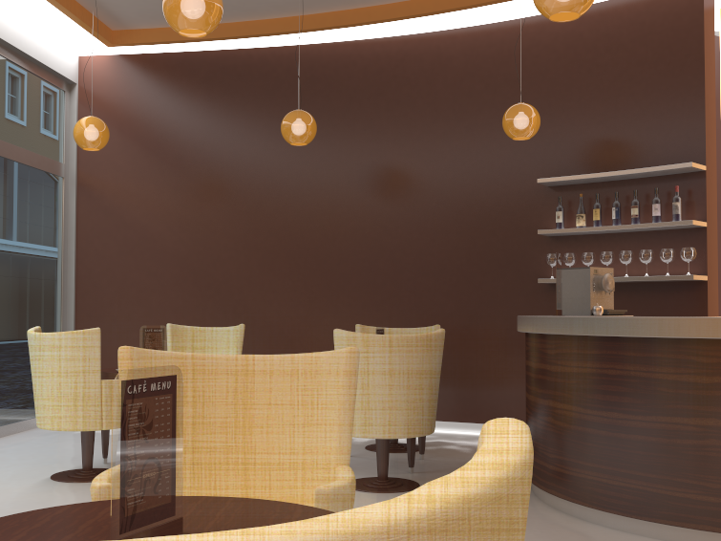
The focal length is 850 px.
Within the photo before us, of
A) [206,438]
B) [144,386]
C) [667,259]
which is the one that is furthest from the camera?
[667,259]

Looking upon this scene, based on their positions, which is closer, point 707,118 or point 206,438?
point 206,438

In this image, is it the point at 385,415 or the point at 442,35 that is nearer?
the point at 385,415

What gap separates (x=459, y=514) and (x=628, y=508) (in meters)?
4.03

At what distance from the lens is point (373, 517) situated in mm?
562

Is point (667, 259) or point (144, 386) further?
point (667, 259)

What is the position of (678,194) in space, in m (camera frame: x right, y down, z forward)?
(2.51, -0.60, 6.76)

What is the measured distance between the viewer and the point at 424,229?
809 centimetres

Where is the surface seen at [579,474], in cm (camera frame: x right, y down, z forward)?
(118, 110, 457)

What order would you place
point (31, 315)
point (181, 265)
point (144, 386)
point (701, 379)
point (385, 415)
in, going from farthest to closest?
point (181, 265) → point (31, 315) → point (385, 415) → point (701, 379) → point (144, 386)

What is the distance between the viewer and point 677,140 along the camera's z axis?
6.92m

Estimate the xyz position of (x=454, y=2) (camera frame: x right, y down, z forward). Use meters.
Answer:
(0.84, -2.41, 7.68)

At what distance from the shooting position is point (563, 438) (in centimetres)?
470

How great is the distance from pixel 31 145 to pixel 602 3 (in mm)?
5384

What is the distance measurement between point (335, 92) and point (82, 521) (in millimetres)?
7043

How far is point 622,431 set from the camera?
14.2 feet

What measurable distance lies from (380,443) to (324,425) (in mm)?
2988

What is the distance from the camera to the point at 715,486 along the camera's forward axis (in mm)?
4009

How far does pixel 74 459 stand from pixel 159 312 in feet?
8.12

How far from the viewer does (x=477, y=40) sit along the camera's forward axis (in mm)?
7964

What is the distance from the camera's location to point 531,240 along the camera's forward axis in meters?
7.64

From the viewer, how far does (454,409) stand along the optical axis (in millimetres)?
7894

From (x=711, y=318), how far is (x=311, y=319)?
4.86 meters
